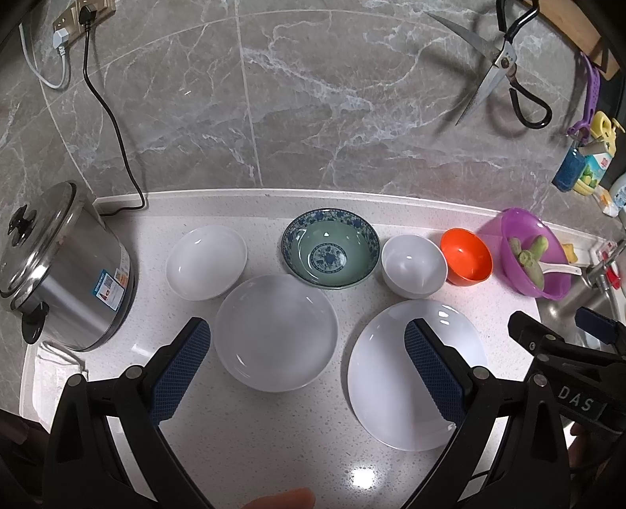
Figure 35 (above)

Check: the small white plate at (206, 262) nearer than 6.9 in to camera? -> no
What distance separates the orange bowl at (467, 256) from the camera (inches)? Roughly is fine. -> 16 in
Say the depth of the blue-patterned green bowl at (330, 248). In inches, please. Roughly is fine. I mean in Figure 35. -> 16 in
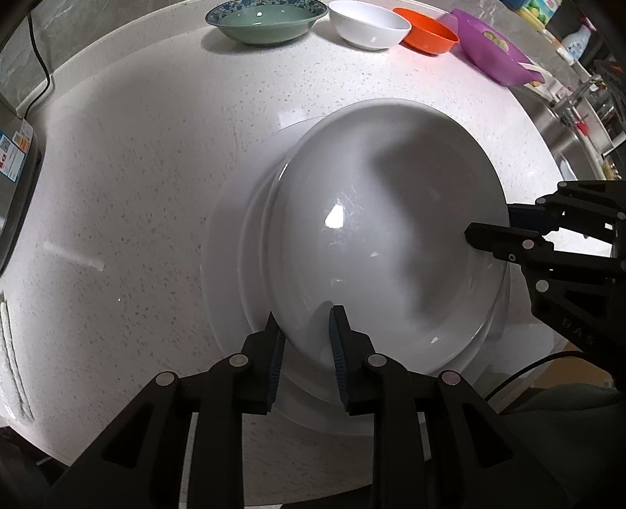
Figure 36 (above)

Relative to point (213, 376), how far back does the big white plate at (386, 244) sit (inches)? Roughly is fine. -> 3 in
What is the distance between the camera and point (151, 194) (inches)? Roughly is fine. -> 6 in
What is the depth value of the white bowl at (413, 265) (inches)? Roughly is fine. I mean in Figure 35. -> 16 in
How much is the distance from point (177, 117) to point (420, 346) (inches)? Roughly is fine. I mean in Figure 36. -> 10 in
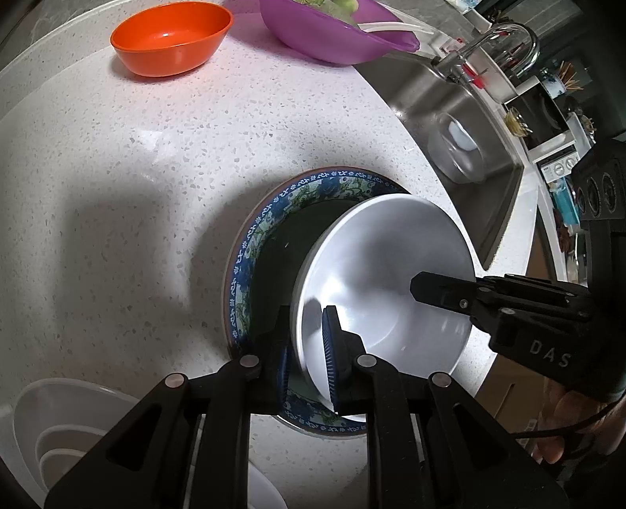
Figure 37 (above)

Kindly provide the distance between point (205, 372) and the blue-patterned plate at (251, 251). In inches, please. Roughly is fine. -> 3 in
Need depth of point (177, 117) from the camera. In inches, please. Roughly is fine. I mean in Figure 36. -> 6 in
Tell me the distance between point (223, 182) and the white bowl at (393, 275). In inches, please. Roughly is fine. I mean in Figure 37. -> 5 in
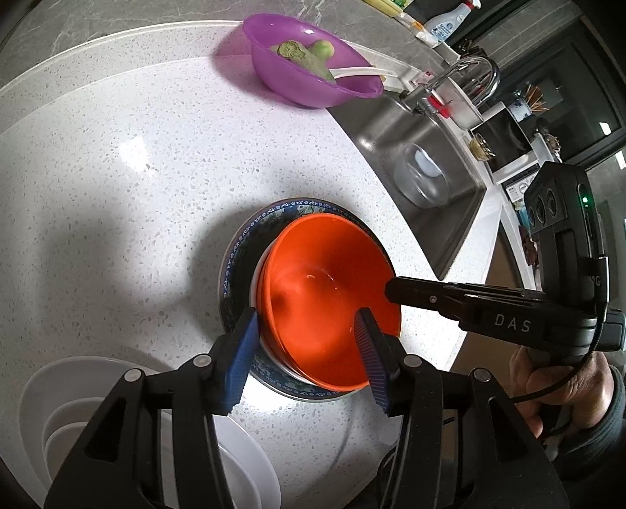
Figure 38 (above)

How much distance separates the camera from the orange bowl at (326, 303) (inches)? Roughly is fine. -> 7 in
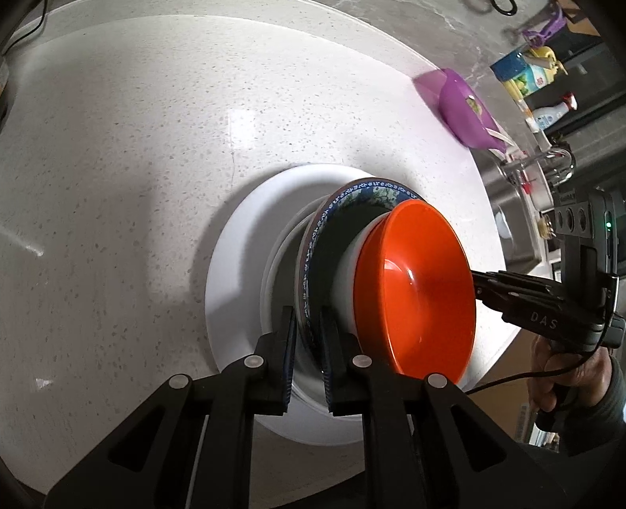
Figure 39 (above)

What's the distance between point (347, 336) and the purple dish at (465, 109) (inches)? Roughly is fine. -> 22 in
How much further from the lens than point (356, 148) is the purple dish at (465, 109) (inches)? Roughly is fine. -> 5 in
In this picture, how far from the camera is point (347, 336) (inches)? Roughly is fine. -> 4 in
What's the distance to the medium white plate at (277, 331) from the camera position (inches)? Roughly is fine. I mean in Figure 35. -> 14 in
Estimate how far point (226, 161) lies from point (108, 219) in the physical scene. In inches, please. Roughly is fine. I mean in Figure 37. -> 4 in
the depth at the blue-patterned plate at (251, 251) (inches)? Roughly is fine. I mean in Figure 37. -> 5 in
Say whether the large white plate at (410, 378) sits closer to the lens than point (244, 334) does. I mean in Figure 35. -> yes
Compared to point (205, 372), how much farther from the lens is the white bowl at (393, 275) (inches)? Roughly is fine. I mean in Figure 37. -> 1 in
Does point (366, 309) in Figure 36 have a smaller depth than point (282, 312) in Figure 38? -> yes
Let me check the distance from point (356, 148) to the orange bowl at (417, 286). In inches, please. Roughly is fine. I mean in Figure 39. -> 7 in
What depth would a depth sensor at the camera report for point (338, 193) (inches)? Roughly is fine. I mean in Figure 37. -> 6 in
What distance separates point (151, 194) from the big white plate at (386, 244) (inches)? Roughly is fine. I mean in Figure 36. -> 6 in
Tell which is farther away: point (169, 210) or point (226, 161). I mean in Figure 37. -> point (226, 161)
